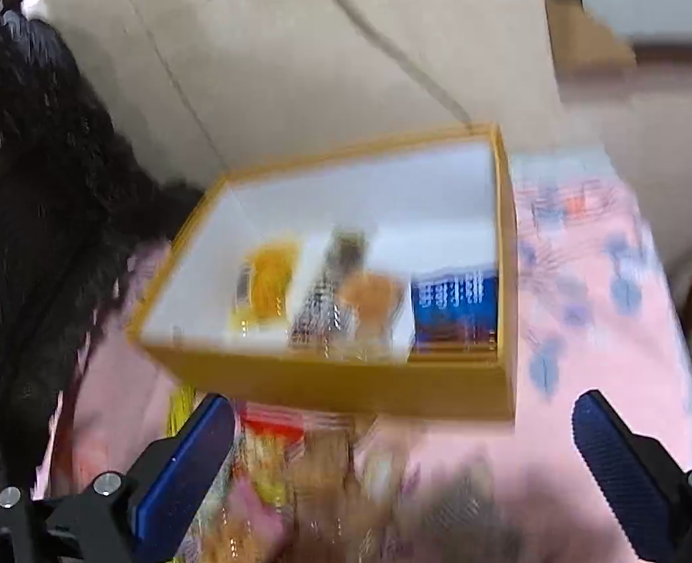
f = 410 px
From the viewpoint of this photo, the pink flowered tablecloth located at column 610, row 310 is 300 millimetres away.
Of the spot at pixel column 348, row 252 and the spot at pixel column 452, row 392, the one with the larger depth is the spot at pixel column 348, row 252.
For the spot at pixel column 432, row 51 versus the spot at pixel column 238, row 214, closer to the camera is the spot at pixel column 432, row 51.
Relative to the camera, the spot at pixel column 205, row 281 sits at a depth of 440 millimetres.
The spot at pixel column 472, row 256 lies at roughly 399 millimetres from the camera.
The 3D distance between the spot at pixel column 472, row 256 and the pink flowered tablecloth located at column 610, row 310 comes to 150 millimetres.
Along the camera's viewing axis, the spot at pixel column 655, row 69 is 332 millimetres out.
Taking depth into account, the spot at pixel column 432, row 51 and the spot at pixel column 348, row 252 are 249 millimetres apart.
